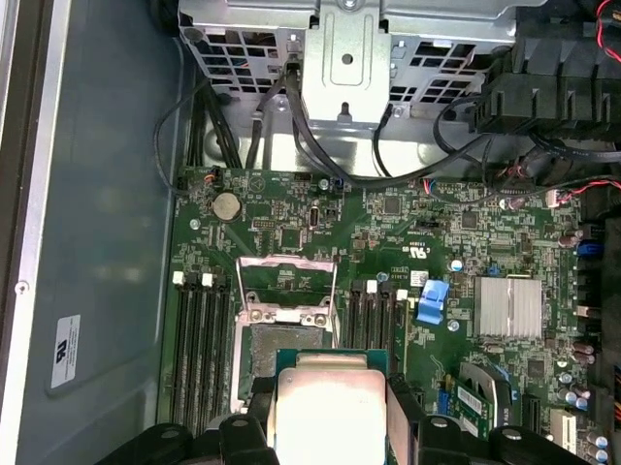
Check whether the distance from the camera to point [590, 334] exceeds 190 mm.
yep

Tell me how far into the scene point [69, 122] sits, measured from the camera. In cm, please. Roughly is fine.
Estimated at 15 cm.

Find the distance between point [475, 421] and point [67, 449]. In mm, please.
About 215 mm, straight-line.

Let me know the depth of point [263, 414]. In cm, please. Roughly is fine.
About 12 cm from the camera.

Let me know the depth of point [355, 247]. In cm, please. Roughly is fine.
I'd say 28 cm.

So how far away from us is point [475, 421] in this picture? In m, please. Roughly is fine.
0.22 m.

